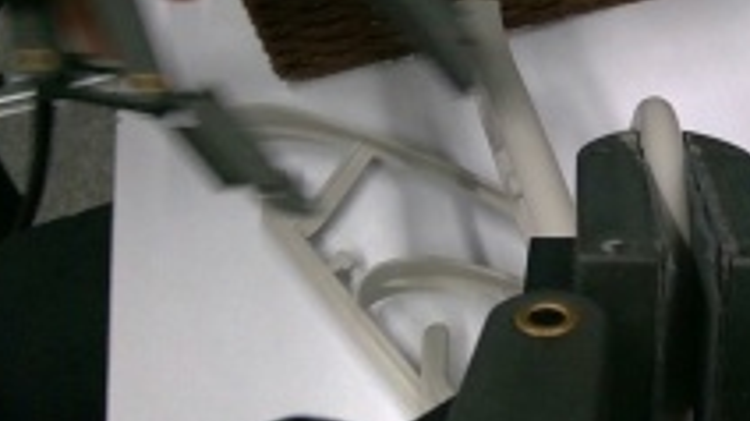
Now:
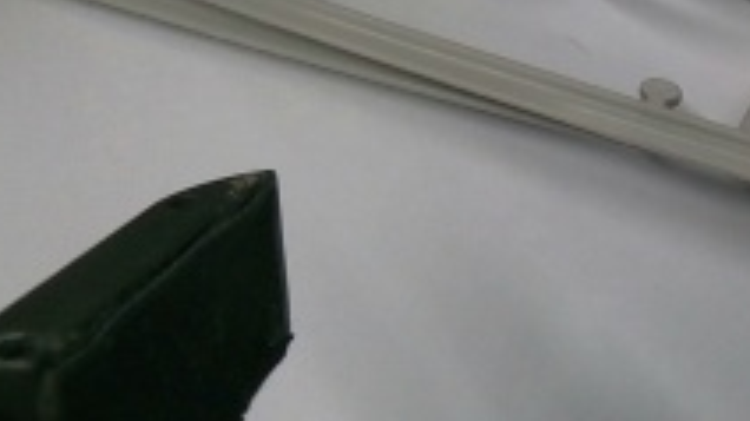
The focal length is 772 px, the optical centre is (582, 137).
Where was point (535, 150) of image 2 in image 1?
out of view
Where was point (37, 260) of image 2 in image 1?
out of view
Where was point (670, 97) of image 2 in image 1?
out of view
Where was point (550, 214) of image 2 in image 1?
out of view
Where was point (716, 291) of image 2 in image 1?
out of view
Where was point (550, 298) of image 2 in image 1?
out of view
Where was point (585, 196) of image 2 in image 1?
out of view
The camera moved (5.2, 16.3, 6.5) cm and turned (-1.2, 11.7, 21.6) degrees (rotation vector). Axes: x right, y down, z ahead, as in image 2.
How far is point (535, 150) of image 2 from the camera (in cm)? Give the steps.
Same point in image 1: out of view, so can't triangulate
Depth by eye ~ 19.1 cm
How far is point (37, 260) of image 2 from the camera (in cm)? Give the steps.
Same point in image 1: out of view, so can't triangulate
Depth by eye ~ 18.1 cm
